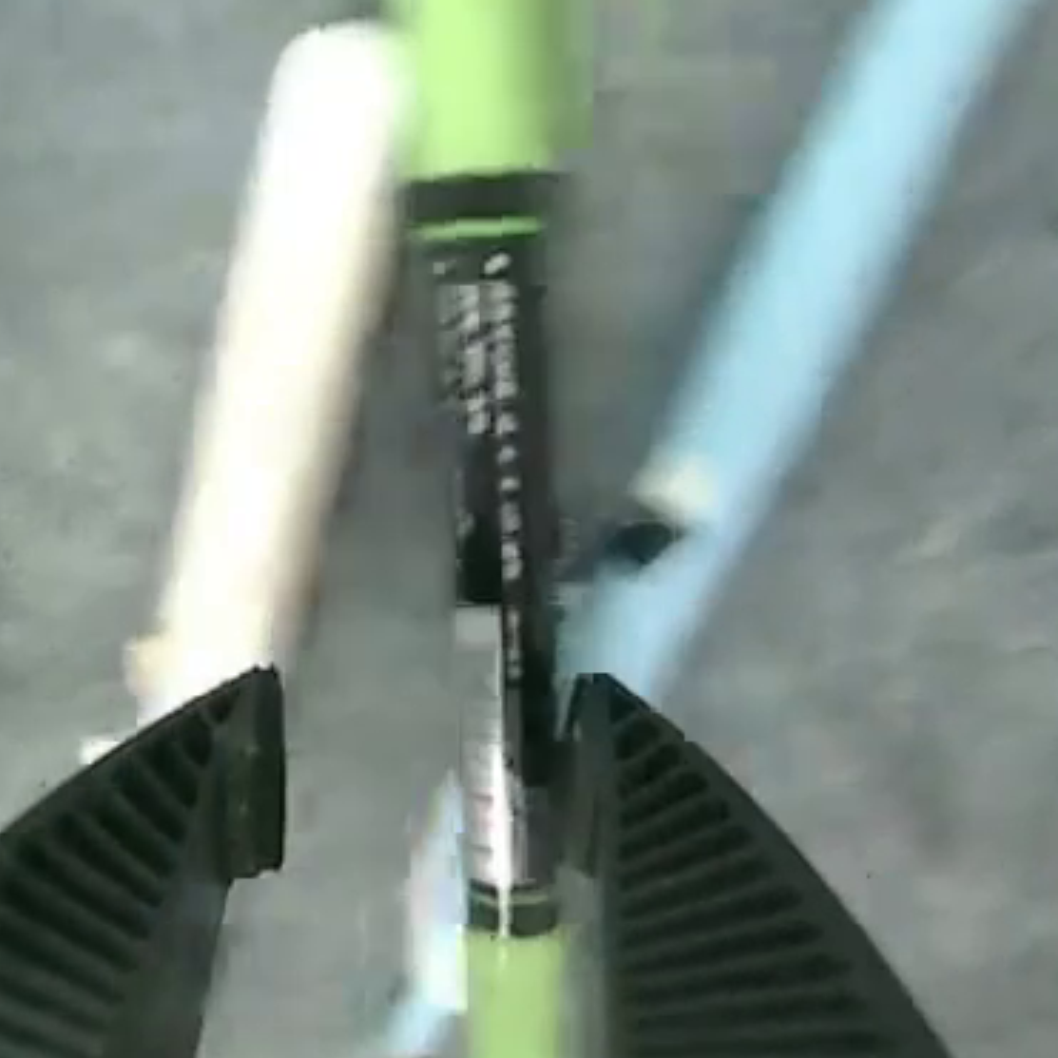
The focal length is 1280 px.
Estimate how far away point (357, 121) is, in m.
0.12
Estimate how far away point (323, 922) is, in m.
0.15
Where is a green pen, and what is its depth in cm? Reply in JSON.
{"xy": [480, 400], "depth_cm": 12.7}
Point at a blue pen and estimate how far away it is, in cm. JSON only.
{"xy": [822, 258], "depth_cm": 12.8}
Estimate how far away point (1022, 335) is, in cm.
13.6
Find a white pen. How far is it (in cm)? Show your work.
Pixel: (283, 343)
Edges: (212, 360), (358, 397)
Span in the image = sqrt((358 - 212)^2 + (397 - 360)^2) = 151 px
Physical span: about 1.6 cm
Distance = focal length * physical span / span in the image = 1280 * 1.6 / 151 = 13.6 cm
